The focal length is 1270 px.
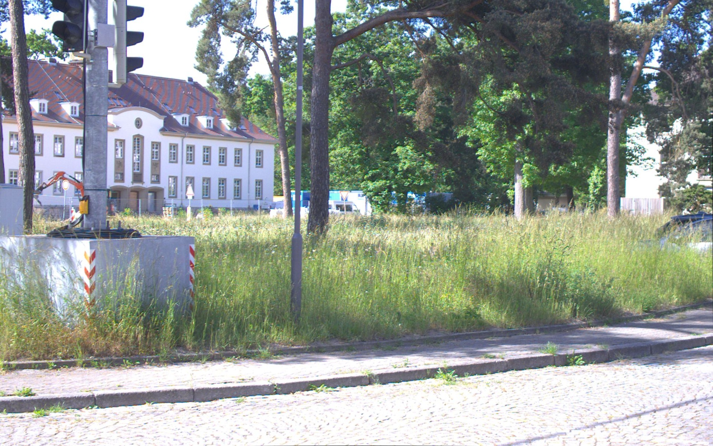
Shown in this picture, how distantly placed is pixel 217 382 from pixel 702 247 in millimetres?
11121

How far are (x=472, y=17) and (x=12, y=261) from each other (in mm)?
16959

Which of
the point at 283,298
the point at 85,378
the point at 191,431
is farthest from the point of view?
the point at 283,298

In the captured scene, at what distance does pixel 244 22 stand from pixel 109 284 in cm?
6864

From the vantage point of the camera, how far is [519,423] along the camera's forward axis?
899 cm

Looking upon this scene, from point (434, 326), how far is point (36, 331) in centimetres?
444

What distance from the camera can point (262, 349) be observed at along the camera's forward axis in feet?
40.0

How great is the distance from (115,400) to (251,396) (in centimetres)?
115

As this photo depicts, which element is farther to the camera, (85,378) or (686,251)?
(686,251)

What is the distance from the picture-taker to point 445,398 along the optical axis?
34.1ft

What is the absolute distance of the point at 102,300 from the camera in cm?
1164

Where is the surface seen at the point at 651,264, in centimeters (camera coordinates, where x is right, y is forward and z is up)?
(431, 1844, -66)

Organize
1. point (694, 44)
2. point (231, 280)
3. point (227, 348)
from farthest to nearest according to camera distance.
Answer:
point (694, 44), point (231, 280), point (227, 348)

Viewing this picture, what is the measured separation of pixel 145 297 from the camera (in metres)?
11.8

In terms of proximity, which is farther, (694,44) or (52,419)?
(694,44)

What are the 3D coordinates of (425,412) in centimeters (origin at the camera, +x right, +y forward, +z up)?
(53, 961, -145)

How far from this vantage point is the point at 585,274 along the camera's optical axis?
53.9 ft

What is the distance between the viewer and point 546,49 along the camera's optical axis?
2616 cm

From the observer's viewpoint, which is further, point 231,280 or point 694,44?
point 694,44

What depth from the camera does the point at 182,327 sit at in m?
12.0

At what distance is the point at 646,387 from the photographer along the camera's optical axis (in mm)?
11011

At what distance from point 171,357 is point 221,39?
65763 mm

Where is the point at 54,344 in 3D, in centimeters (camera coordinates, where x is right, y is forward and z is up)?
(-267, 1133, -111)
